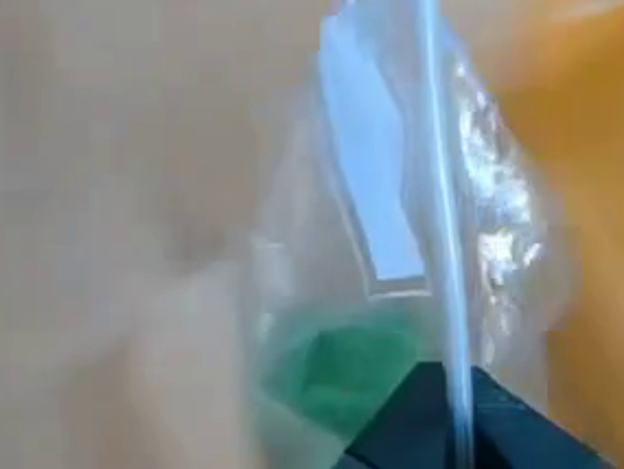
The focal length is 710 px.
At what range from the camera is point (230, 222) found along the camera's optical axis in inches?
12.79

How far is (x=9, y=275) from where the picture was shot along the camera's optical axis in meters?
0.302

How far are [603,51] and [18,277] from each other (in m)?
0.280

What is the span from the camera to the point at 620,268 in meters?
0.340

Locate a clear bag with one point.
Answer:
(406, 250)

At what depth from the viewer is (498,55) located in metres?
0.385

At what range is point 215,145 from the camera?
33.8 cm

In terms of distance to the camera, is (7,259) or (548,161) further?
(548,161)

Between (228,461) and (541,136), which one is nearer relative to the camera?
(228,461)

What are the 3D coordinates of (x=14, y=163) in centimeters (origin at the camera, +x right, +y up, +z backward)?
(-12.7, 3.0, -32.2)

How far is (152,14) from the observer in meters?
0.360

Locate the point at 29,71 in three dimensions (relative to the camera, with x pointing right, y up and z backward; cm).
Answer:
(-12.6, 7.3, -33.9)

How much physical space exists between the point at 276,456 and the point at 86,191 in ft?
0.463

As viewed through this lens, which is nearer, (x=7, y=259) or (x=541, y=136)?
(x=7, y=259)

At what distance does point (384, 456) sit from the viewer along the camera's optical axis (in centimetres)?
7.3

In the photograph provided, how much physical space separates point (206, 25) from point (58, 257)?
13.7cm

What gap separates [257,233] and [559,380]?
0.506 feet

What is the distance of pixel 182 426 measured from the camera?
11.33 inches
